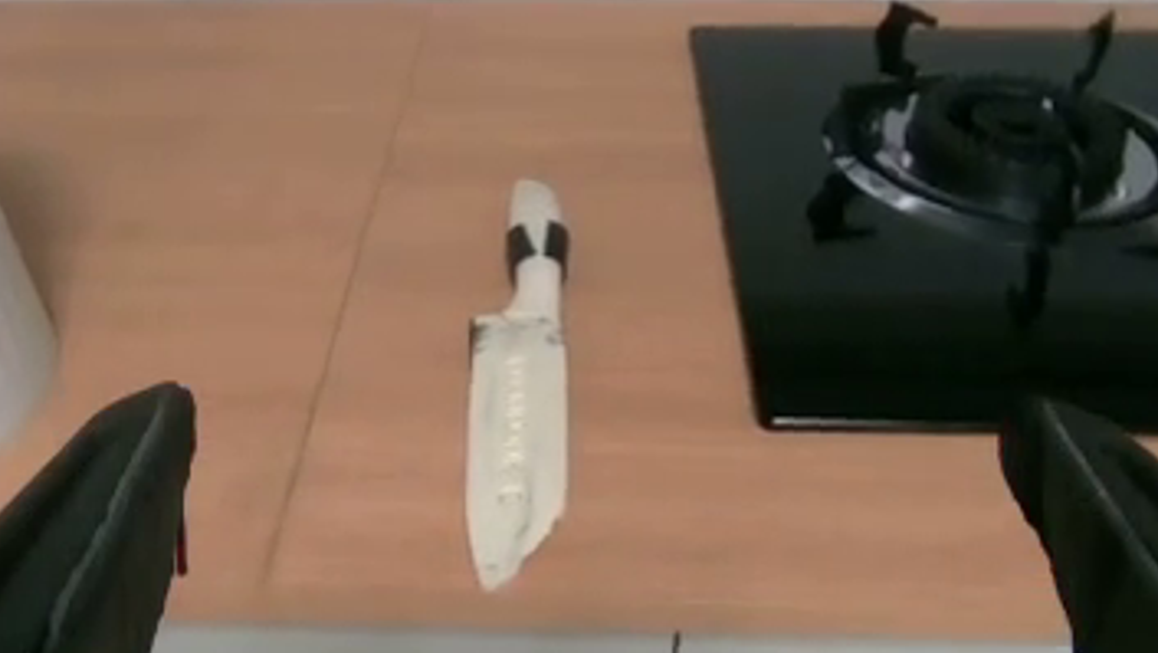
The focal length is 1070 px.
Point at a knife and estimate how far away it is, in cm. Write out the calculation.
Location: (519, 352)
Edges: (471, 385), (566, 386)
Span in pixels = √((566 - 471)² + (386 - 385)²) = 95 px
True span ≈ 4.2 cm
Depth = focal length · true span / span in pixels = 1070 · 4.2 / 95 = 47.3 cm
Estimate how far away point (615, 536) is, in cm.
42.4
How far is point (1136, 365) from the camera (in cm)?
49.5
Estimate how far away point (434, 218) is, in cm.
58.9
